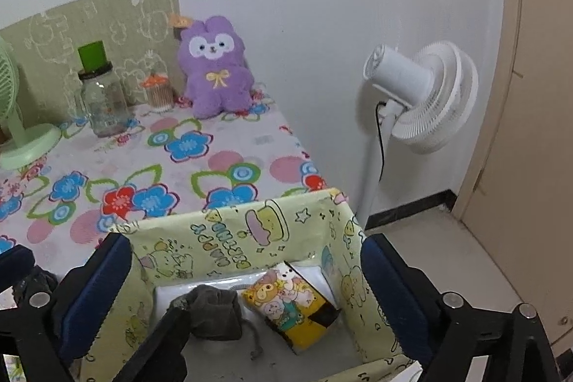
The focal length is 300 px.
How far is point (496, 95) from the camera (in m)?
0.801
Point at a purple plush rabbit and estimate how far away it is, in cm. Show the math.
Pixel: (216, 67)
Opposite edges: (182, 72), (246, 60)
Apparent size = √((246 − 182)² + (72 − 60)²) = 65 px
Actual size ≈ 13.1 cm
Distance = focal length × actual size ÷ apparent size = 300 × 13.1 ÷ 65 = 60.5 cm
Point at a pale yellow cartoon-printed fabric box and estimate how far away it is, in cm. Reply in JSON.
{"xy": [242, 234], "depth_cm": 24.3}
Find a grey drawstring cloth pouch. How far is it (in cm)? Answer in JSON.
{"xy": [216, 316], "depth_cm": 20.0}
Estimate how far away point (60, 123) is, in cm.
66.9
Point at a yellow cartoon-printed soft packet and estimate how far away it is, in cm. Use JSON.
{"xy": [289, 312], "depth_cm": 21.4}
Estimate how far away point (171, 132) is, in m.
0.550
